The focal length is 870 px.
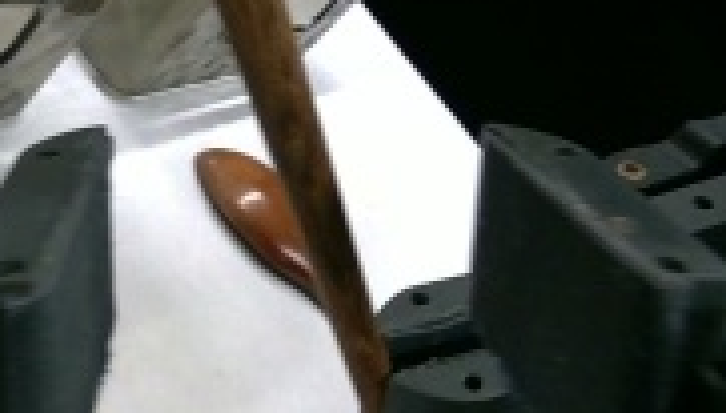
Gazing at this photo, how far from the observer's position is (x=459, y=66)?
3.977 ft

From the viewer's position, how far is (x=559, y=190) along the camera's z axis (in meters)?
0.083

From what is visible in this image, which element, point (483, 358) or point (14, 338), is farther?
point (483, 358)

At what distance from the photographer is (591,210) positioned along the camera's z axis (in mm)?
80

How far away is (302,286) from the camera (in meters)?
0.337

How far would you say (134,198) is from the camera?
296mm

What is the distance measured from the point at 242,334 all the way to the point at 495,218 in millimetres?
216

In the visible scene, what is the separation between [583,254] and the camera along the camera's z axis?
78mm

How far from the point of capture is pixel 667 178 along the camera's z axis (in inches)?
6.88

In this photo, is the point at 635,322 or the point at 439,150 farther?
the point at 439,150

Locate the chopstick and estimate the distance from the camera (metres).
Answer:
(258, 30), 0.078 metres

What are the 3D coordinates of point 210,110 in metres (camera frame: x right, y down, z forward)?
(-0.065, -0.041, 0.363)

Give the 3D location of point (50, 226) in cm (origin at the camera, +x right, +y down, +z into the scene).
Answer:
(-2.8, 0.2, 7.5)

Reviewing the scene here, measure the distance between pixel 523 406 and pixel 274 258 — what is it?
0.199 metres

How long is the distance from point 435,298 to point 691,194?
0.056 metres

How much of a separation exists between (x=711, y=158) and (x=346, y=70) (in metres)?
0.323

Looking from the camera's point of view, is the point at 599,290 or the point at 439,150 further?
the point at 439,150

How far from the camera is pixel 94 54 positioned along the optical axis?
0.317 m
